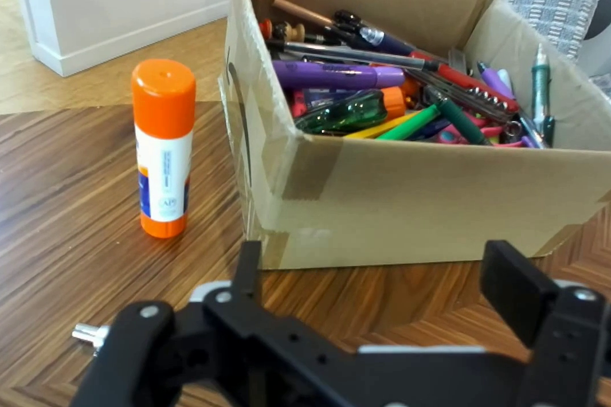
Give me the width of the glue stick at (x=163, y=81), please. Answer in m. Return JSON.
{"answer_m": 0.025}
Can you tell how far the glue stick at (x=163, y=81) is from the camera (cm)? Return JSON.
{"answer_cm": 17.9}
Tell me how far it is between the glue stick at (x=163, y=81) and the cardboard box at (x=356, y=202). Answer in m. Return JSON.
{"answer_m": 0.108}
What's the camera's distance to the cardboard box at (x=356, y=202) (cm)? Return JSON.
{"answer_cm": 21.5}
